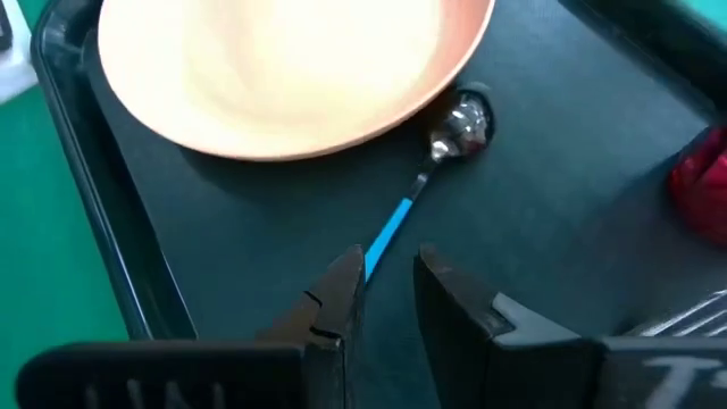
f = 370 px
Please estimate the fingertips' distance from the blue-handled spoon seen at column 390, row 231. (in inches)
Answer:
Approximately 3.3 in
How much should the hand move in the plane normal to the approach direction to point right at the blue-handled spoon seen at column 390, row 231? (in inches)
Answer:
Right by 0.2 in and down by 1.0 in
